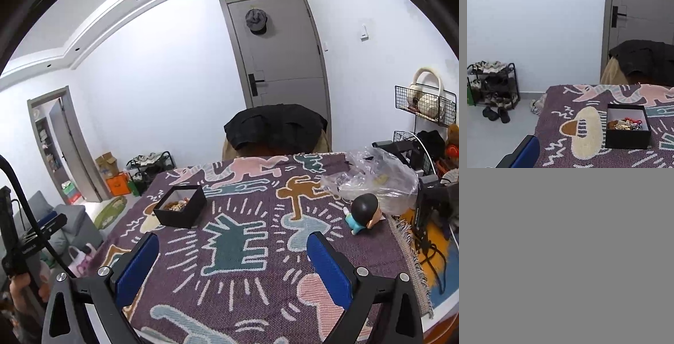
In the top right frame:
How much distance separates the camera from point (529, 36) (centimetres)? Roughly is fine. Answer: Approximately 182 centimetres.
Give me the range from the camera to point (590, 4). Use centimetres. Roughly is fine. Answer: Approximately 164 centimetres.
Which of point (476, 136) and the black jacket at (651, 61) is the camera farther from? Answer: Point (476, 136).
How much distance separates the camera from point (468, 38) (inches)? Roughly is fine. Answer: Approximately 73 inches.
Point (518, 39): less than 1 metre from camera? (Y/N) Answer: N.
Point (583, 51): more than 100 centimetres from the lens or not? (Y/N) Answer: Y.
